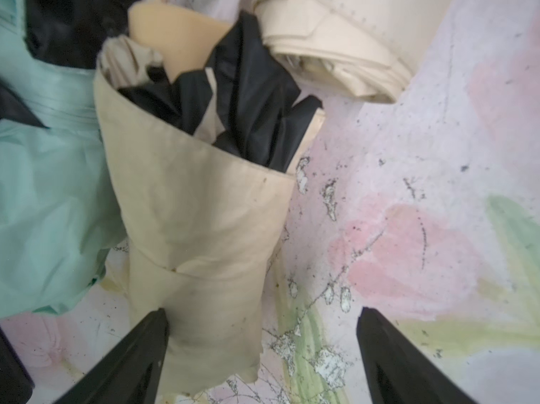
(1) What is the current distance between the fingertips and the mint-green folded umbrella at <19, 202>? (Unit: centimetres)
Solution: 10.2 centimeters
